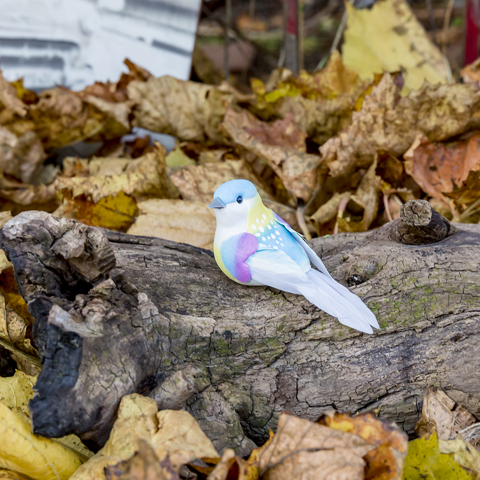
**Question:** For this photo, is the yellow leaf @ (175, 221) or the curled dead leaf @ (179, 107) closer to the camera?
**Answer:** The yellow leaf.

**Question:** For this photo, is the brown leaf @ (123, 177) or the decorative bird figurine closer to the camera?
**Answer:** The decorative bird figurine.

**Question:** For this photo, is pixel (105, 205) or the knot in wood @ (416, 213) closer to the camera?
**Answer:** The knot in wood @ (416, 213).

